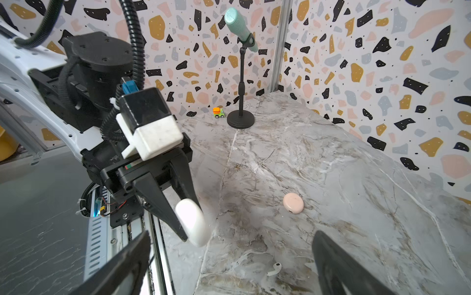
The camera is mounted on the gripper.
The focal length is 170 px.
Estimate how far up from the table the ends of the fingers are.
28.9cm.
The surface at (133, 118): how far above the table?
32.2cm.
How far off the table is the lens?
38.9cm.
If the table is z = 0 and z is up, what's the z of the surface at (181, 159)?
24.5cm.
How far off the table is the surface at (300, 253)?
0.0cm.
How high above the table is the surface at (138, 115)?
32.3cm.
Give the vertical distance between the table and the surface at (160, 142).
30.5cm.
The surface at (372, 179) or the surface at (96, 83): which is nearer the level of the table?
The surface at (372, 179).
